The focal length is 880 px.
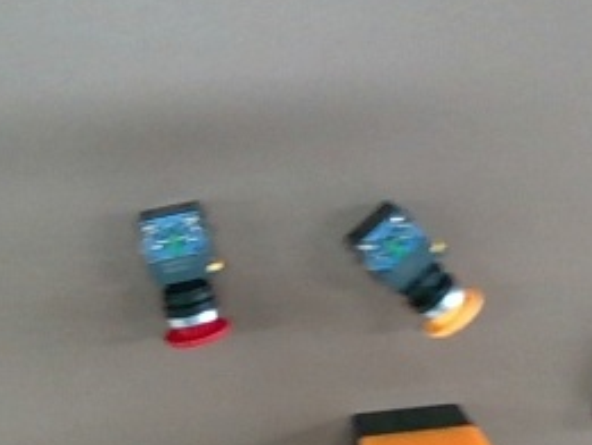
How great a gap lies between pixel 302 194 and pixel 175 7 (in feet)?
0.41

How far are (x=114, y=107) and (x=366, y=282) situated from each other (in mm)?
179

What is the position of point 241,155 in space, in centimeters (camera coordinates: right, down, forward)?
(-3.1, -3.8, 50.2)

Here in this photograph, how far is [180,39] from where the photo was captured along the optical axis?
1.583 ft

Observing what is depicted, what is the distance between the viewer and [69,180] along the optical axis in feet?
1.62

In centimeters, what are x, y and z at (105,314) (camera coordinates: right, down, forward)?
(-11.2, 5.4, 51.5)

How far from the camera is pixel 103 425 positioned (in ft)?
1.75

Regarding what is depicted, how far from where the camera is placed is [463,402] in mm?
557

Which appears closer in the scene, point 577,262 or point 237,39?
point 237,39

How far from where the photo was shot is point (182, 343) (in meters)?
0.49

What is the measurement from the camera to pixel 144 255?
0.51m

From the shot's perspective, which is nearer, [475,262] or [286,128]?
[286,128]

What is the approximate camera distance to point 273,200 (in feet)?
1.68

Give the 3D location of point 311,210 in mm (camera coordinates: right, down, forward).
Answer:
(9, -7, 515)

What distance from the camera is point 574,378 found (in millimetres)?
562

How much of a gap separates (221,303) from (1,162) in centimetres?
14.8

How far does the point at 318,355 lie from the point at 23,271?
18.2 centimetres

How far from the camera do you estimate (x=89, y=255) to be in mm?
506

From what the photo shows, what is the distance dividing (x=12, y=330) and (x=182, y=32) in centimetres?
19.8

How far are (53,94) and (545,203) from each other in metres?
0.29

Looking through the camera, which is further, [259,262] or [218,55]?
[259,262]
